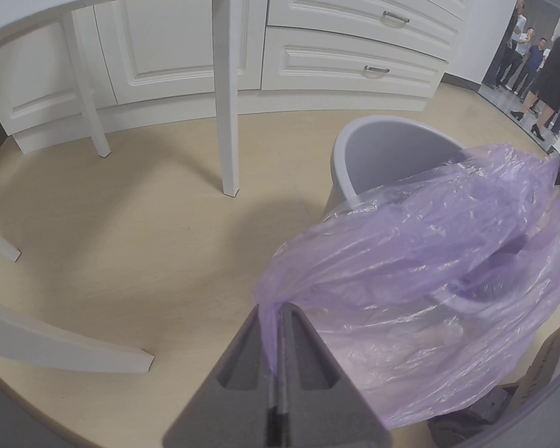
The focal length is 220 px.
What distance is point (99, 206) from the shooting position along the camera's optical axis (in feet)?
1.232

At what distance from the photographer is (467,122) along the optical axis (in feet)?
2.976

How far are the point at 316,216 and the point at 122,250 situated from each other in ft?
1.211

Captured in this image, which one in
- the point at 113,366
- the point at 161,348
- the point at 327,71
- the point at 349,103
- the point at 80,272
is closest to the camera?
the point at 113,366

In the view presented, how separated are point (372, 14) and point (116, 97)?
0.741m

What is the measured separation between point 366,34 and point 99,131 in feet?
2.538

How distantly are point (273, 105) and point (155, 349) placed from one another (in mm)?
669

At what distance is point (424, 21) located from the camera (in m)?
0.451

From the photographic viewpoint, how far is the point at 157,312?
29.8 centimetres

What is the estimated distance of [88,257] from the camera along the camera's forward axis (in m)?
0.318

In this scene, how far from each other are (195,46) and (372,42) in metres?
0.521

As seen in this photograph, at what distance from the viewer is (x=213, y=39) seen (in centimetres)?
19.9

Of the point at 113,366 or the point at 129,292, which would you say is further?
the point at 129,292

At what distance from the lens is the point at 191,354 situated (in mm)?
275

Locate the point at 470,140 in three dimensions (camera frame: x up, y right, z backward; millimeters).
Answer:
(354, 889, -773)

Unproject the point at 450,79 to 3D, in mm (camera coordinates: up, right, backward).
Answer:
(1198, 1511, -1355)

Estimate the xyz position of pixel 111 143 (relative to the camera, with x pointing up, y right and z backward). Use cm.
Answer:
(20.7, -46.4, -48.1)

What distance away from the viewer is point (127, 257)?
0.333m

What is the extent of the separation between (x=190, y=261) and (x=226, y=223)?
0.309 ft

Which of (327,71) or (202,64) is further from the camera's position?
(327,71)

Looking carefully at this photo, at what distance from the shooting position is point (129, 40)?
324 mm

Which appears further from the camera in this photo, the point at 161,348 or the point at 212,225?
the point at 212,225

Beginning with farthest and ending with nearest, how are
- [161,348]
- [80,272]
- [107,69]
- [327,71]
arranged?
1. [327,71]
2. [107,69]
3. [80,272]
4. [161,348]
